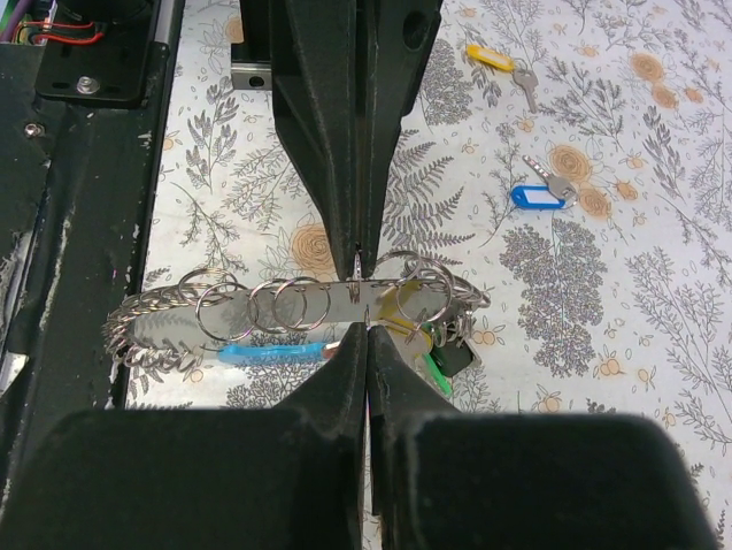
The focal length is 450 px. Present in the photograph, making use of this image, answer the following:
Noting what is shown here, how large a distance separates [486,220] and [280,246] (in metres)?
0.160

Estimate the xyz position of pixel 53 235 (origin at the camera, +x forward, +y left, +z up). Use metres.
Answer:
(0.288, 0.201, 0.025)

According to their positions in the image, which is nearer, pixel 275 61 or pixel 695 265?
pixel 275 61

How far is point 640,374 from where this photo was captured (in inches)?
12.61

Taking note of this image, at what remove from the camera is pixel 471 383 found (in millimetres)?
296

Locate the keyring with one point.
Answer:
(286, 304)

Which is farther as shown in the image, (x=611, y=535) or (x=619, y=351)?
(x=619, y=351)

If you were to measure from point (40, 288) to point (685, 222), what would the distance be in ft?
1.621

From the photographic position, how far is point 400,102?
141 millimetres

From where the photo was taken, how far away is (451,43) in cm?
42.6

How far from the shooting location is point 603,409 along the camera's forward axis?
0.305m

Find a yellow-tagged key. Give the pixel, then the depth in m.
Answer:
(493, 54), 0.424 m

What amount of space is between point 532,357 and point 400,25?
0.246 m

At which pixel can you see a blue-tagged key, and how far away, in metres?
(533, 197), 0.362 metres

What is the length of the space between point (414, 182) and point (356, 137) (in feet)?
0.710

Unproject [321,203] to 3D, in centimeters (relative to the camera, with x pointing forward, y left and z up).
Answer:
(17.2, 1.7, 2.7)

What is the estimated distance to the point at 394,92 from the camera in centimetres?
14.0

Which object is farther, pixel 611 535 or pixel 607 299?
pixel 607 299

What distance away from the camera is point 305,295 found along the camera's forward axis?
0.169 m

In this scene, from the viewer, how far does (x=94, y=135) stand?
322mm
